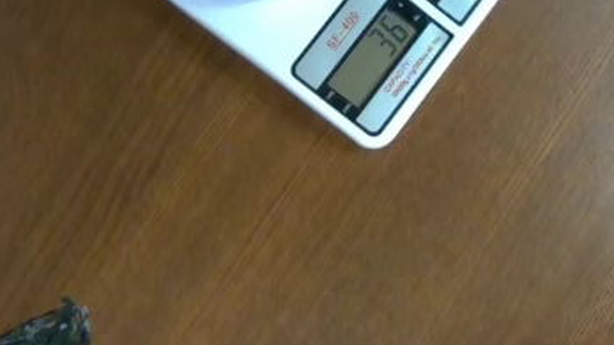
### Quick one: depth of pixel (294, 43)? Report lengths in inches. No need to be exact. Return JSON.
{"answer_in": 11}

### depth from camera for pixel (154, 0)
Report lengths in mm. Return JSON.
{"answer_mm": 320}

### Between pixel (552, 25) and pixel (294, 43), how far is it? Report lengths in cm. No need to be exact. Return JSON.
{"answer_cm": 14}

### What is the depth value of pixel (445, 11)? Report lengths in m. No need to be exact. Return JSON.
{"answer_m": 0.29}

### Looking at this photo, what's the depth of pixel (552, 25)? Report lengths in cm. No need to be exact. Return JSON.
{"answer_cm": 30}

